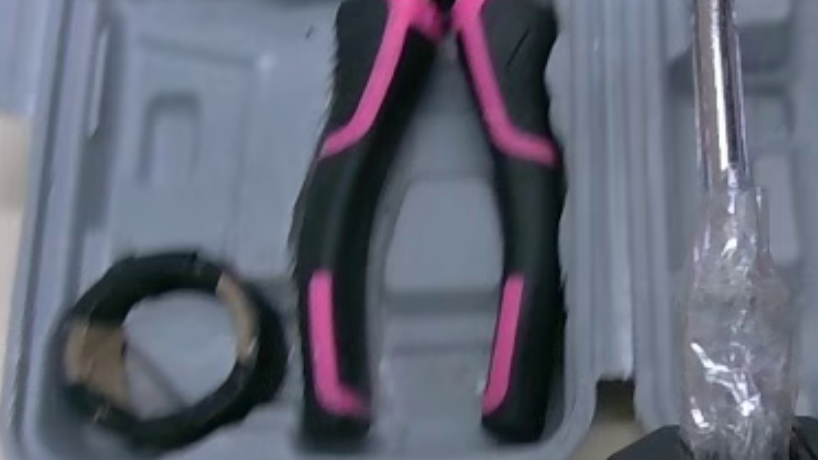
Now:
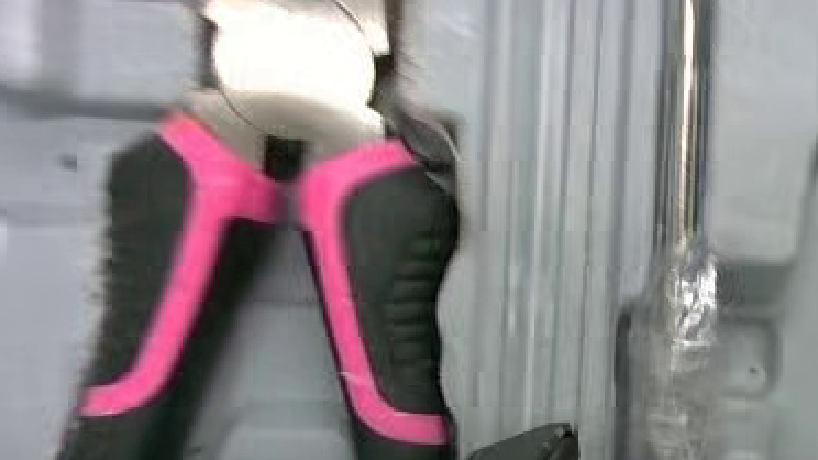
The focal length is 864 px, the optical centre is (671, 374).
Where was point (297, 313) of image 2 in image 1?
[454, 94]
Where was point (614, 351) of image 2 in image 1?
[669, 85]
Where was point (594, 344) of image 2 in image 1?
[654, 83]
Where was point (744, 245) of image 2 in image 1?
[752, 14]
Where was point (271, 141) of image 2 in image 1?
out of view
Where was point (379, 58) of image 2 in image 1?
out of view
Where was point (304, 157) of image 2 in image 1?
out of view
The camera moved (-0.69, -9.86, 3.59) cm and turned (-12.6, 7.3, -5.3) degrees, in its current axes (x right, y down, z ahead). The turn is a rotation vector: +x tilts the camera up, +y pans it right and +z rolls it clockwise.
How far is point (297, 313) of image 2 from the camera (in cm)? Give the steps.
Same point in image 1: (454, 94)
Lens distortion: small
Without the rotation = (454, 94) rotated by (12.6, -7.3, 5.3) degrees = (342, -183)
Parallax in y = -183 - 313 = -496 px
Pixels from centre = -183 - 374 = -557 px
Depth = (focal length * move down - pixels from centre * move ahead) / parallax = (864 * (-9.86) - (-557) * 3.59) / (-496) = (-8519.04 - (-1999.63)) / (-496) = -6519.41 / (-496) = 13.1 cm
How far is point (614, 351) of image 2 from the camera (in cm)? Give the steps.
Same point in image 1: (669, 85)
Lens distortion: small
Without the rotation = (669, 85) rotated by (12.6, -7.3, 5.3) degrees = (591, -154)
Parallax in y = -154 - 351 = -505 px
Pixels from centre = -154 - 374 = -528 px
Depth = (focal length * move down - pixels from centre * move ahead) / parallax = (864 * (-9.86) - (-528) * 3.59) / (-505) = (-8519.04 - (-1895.52)) / (-505) = -6623.52 / (-505) = 13.1 cm
